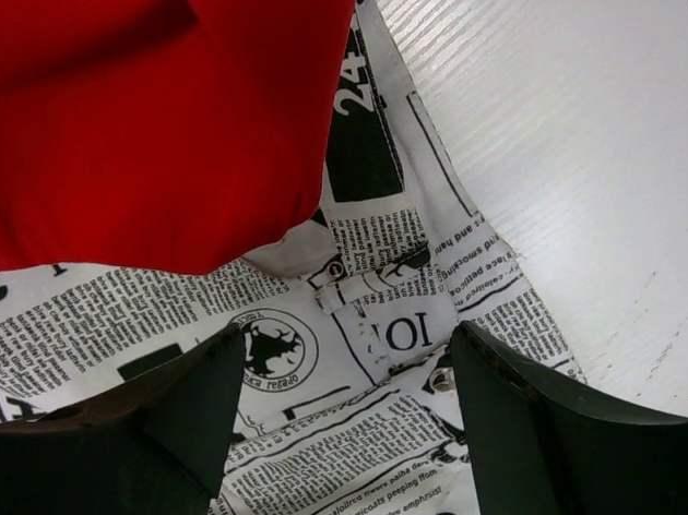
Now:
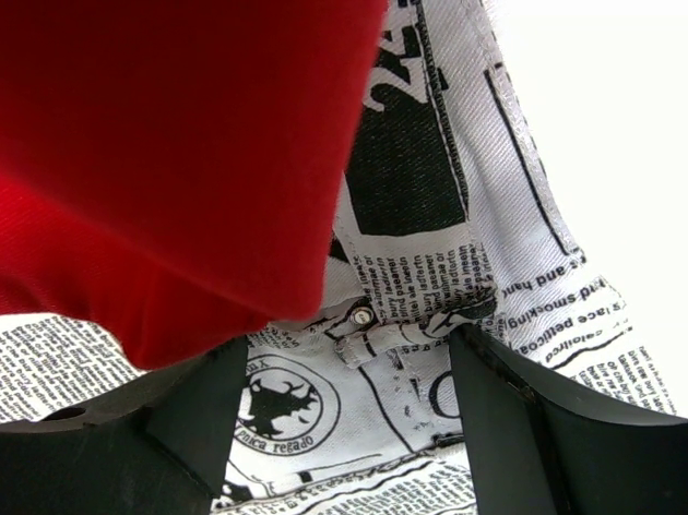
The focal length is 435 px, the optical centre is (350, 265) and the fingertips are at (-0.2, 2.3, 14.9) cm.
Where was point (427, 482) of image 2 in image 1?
[387, 419]
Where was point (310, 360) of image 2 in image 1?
[296, 307]
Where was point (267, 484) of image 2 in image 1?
[258, 427]
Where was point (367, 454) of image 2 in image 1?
[339, 386]
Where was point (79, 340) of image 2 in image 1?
[121, 295]
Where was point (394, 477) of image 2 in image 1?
[361, 411]
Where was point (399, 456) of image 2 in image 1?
[364, 390]
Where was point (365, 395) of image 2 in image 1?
[337, 338]
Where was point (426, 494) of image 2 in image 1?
[387, 436]
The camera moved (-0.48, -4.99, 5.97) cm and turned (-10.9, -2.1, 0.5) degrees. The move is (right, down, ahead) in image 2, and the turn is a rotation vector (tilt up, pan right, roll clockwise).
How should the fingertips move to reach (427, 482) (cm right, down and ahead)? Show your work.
In image 1: (387, 419)
Lens distortion: small
With the camera's turn undone = (387, 419) rotated by (10.9, 2.1, -0.5) degrees = (402, 331)
Shift in y = 331 − 482 = -151 px
Pixels from centre = 331 − 265 = 66 px
Depth = (focal length × move down − pixels from centre × move ahead) ÷ shift = (435 × (-4.99) − 66 × 5.97) ÷ (-151) = (-2170.65 − 394.02) ÷ (-151) = -2564.67 ÷ (-151) = 17.0 cm
Right of the camera = (x − centre x) × depth ÷ focal length = (427 − 350) × 17.0 ÷ 435 = 3.0 cm
Down from the camera = (y − centre y) × depth ÷ focal length = (482 − 265) × 17.0 ÷ 435 = 8.5 cm
From the fingertips = (right, down, depth) − fingertips = (3.0, 8.5, 17.0) − (-0.2, 2.3, 14.9) = (3.2, 6.2, 2.1) cm
If I closed now, would that point be between the fingertips? no
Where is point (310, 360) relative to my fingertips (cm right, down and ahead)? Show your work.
In image 1: (296, 307)
Lens distortion: small
With the camera's turn undone = (296, 307) rotated by (10.9, 2.1, -0.5) degrees = (312, 224)
Shift in y = 224 − 360 = -136 px
Pixels from centre = 224 − 265 = -41 px
Depth = (focal length × move down − pixels from centre × move ahead) ÷ shift = (435 × (-4.99) − (-41) × 5.97) ÷ (-136) = (-2170.65 − (-244.77)) ÷ (-136) = -1925.88 ÷ (-136) = 14.2 cm
Right of the camera = (x − centre x) × depth ÷ focal length = (310 − 350) × 14.2 ÷ 435 = -1.3 cm
Down from the camera = (y − centre y) × depth ÷ focal length = (360 − 265) × 14.2 ÷ 435 = 3.1 cm
From the fingertips = (right, down, depth) − fingertips = (-1.3, 3.1, 14.2) − (-0.2, 2.3, 14.9) = (-1.1, 0.8, -0.7) cm
If I closed now, would that point be between the fingertips? yes
